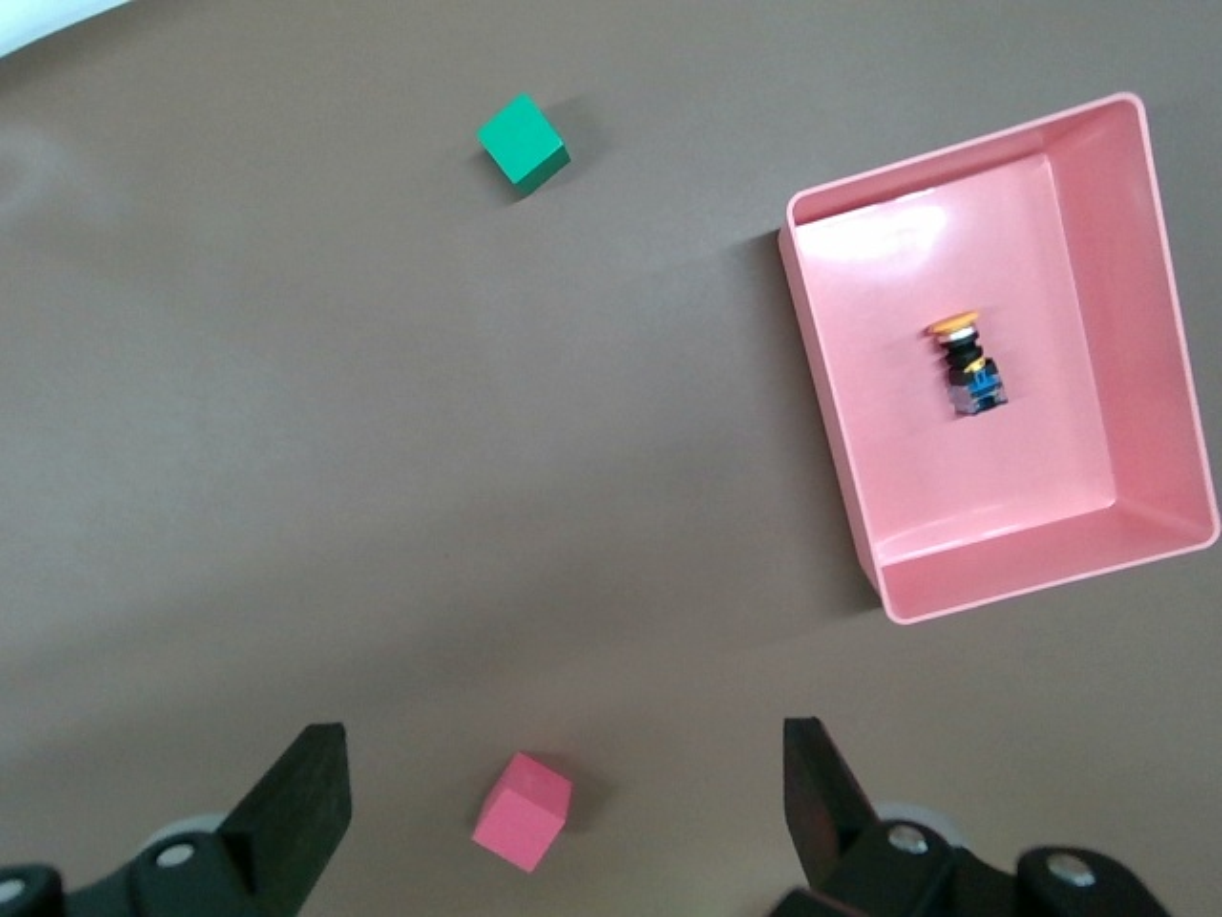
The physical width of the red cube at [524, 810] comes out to 6.7 cm.
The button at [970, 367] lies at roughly 57.6 cm from the camera.
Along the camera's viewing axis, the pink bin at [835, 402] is 53.2 cm out.
